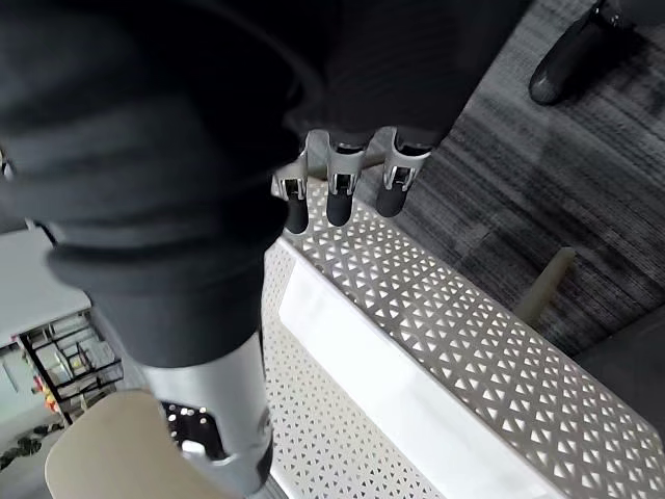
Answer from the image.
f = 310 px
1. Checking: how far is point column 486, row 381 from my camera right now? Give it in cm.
20.0 cm
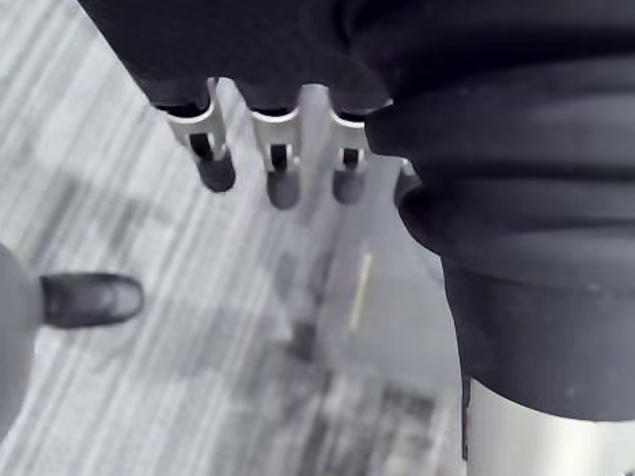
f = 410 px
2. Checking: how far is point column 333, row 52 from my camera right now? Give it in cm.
8.4 cm
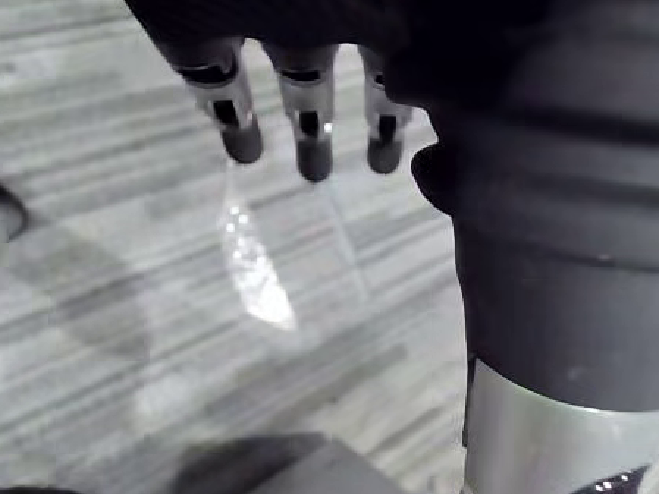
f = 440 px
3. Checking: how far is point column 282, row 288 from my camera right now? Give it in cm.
61.6 cm
